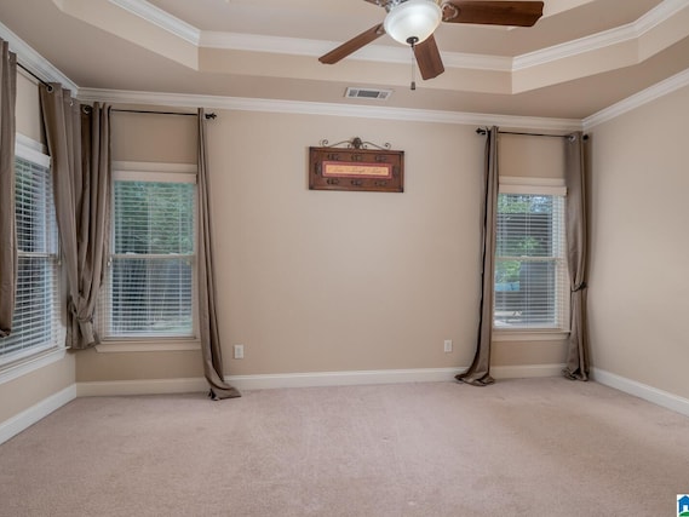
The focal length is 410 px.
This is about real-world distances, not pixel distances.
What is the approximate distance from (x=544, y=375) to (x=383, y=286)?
199 cm

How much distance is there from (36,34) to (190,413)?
2915mm

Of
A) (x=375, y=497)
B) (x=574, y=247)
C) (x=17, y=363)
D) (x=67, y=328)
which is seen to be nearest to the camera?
(x=375, y=497)

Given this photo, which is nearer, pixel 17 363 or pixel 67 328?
pixel 17 363

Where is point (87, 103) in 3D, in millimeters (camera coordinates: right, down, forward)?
(-2288, -1381, 3672)

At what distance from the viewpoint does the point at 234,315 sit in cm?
389

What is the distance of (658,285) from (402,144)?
2.60 meters

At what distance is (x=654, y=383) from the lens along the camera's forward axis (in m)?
3.55

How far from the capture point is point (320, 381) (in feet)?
13.1

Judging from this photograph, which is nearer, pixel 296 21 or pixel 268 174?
pixel 296 21

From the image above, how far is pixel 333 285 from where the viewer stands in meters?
4.04

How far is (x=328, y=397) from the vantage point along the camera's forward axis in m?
3.66

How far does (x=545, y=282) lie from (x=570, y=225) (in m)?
0.66

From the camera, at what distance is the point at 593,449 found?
8.75ft

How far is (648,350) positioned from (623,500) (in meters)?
2.00

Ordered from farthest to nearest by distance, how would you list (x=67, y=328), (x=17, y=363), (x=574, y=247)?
(x=574, y=247) > (x=67, y=328) > (x=17, y=363)

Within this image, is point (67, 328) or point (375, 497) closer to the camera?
point (375, 497)

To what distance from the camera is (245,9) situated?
2.93m

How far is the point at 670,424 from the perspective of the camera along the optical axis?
309 centimetres

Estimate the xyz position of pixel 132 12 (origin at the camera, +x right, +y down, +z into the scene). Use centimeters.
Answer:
(-146, -170, 285)

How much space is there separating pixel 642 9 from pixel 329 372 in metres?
3.79

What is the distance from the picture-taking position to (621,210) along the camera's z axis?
390cm

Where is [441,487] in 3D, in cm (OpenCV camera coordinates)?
(53, 125, 224)
